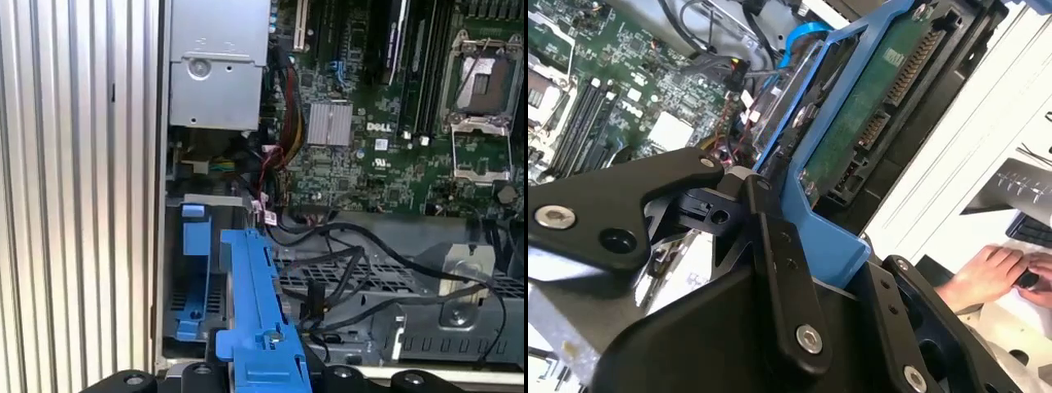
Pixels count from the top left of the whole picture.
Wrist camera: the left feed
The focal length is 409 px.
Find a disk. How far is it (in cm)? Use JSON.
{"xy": [258, 318], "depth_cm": 13.4}
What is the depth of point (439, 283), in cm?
39.5
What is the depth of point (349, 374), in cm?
10.4
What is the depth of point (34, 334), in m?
0.54
